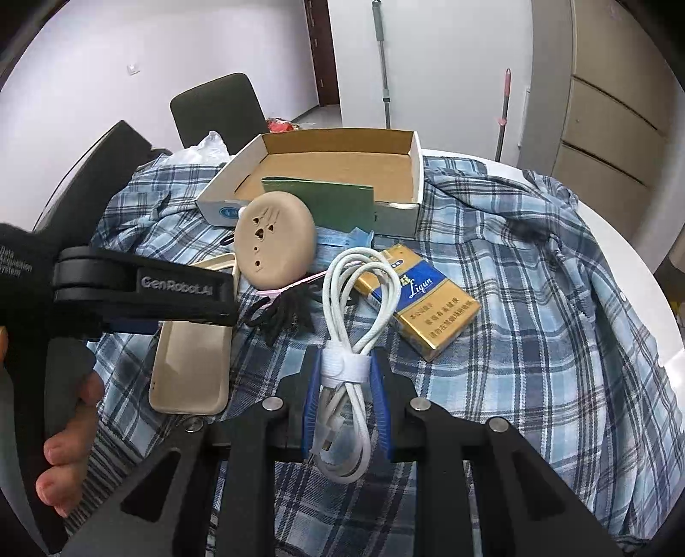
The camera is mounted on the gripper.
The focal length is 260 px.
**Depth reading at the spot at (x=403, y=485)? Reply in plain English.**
Its depth is about 11 cm.

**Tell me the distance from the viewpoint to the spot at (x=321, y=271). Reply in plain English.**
It's roughly 20 cm from the lens.

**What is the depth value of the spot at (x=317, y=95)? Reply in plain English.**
Around 321 cm.

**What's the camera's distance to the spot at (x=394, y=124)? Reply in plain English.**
Somewhere near 112 cm.

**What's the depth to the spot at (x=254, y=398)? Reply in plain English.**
I'd say 16 cm.

